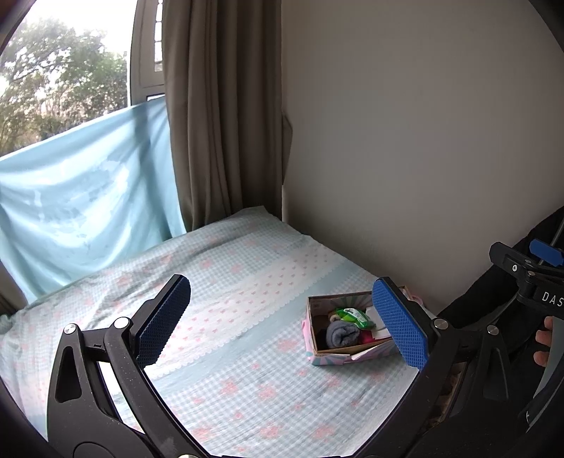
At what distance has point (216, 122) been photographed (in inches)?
32.90

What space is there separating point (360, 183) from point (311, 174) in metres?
0.272

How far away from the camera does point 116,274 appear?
26.43 inches

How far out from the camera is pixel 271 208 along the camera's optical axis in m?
1.225

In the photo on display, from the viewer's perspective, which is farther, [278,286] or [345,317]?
[278,286]

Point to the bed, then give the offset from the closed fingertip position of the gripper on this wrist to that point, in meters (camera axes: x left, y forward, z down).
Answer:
[229,292], offset (0.189, 0.600, 0.234)

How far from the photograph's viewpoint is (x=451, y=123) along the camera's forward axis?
1.501 feet

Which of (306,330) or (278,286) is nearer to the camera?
(306,330)

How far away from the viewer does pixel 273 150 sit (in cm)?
108.3

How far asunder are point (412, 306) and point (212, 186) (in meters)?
0.961

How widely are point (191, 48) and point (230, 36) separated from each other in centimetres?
20.1

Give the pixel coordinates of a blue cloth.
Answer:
(81, 197)

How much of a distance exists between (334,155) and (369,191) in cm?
21.6

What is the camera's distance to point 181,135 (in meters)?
0.776

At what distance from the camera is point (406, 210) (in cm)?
67.4

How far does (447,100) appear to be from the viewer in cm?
43.9

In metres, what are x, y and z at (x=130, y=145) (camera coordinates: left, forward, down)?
(0.706, 0.787, -0.339)

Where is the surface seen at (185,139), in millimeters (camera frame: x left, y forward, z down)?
(398, 790, -323)

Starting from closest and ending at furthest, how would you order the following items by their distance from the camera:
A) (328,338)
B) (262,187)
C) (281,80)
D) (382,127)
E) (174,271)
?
1. (328,338)
2. (382,127)
3. (174,271)
4. (281,80)
5. (262,187)
